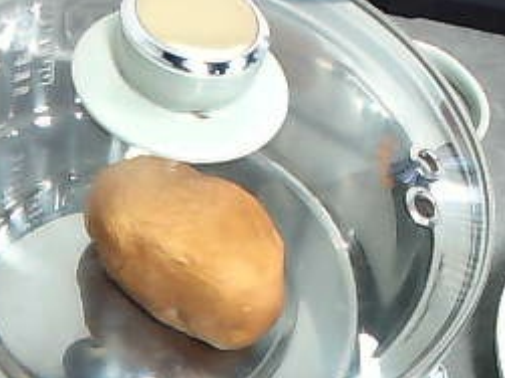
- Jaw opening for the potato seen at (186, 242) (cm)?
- It's about 8 centimetres across.
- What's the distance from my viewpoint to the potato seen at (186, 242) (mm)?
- Close to 345 millimetres.
